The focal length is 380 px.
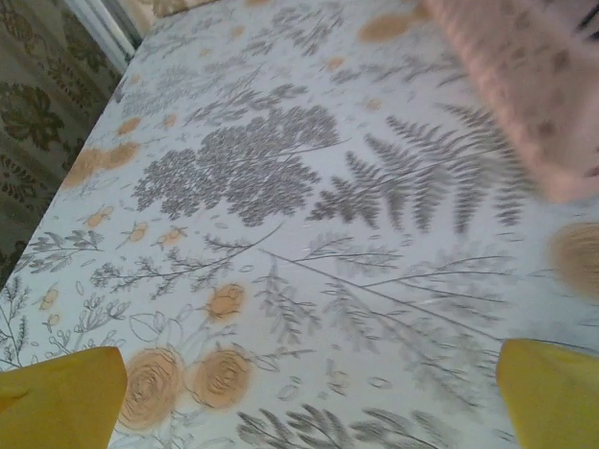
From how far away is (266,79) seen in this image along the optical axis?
31.1cm

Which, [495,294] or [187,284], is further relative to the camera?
[187,284]

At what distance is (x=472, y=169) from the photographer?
0.652 feet

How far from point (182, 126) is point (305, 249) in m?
0.174

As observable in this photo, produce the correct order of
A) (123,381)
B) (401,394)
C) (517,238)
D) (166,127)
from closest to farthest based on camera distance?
(123,381) → (401,394) → (517,238) → (166,127)

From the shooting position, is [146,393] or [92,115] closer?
[146,393]

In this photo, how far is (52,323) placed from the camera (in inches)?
8.94

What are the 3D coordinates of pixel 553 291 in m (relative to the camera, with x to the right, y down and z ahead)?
(0.105, 0.028, 0.153)

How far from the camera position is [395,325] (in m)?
0.164

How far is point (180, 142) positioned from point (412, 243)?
201 millimetres

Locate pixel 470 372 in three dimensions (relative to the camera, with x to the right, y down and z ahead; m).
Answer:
(0.067, 0.058, 0.145)

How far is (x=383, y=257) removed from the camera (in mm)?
185

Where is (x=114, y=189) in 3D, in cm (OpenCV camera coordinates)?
(-14.2, -2.7, 28.7)

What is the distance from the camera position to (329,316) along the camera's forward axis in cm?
17.6

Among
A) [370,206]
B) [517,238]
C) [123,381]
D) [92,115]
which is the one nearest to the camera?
[123,381]

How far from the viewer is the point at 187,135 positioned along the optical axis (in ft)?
0.979

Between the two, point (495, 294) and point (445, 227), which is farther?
point (445, 227)

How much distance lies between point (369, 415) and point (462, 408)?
0.035 m

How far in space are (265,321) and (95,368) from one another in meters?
0.106

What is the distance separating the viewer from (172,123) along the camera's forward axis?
31.7cm

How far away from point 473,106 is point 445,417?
175 millimetres

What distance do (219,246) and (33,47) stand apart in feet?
1.136

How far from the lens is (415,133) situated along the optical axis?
22.6cm
